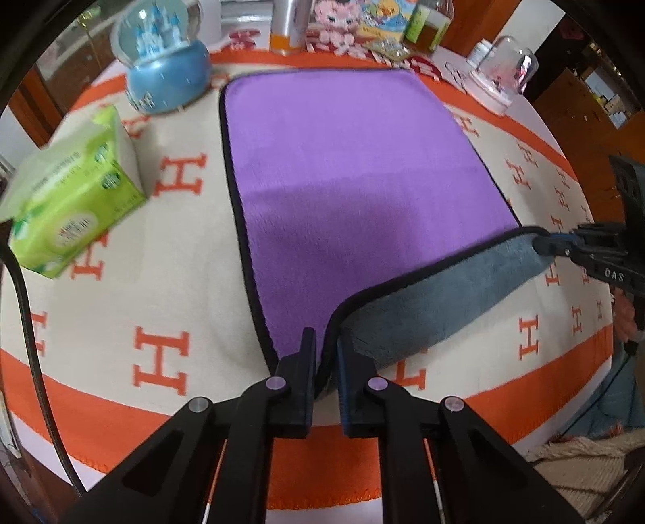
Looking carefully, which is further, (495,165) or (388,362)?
(495,165)

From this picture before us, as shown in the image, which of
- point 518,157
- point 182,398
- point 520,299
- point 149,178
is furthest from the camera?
point 518,157

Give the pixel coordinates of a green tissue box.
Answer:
(68, 198)

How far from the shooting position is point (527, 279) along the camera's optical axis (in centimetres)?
18.6

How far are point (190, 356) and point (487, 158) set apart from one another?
15.70 inches

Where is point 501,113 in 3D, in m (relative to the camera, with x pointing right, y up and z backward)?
(0.349, 0.310, -0.306)

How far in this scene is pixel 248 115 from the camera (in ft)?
0.648

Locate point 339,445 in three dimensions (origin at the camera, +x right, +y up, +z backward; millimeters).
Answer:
(13, -122, -145)

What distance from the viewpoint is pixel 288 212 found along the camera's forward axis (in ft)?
0.587

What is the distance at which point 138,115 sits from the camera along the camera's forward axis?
187 mm

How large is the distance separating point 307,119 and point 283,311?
0.181 meters

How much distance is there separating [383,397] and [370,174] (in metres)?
0.183

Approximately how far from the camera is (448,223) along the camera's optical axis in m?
0.204

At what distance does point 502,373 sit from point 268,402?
23.0 centimetres

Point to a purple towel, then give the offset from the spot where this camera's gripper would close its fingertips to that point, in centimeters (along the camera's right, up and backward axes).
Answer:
[355, 177], offset (2.9, 11.5, -6.7)

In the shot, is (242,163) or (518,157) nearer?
(242,163)

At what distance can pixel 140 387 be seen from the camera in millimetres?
131

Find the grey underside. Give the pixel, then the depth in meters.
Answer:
(435, 302), 0.166 meters

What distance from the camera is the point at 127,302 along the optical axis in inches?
5.69

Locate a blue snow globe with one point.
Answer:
(165,68)

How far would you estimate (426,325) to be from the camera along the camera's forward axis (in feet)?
0.521
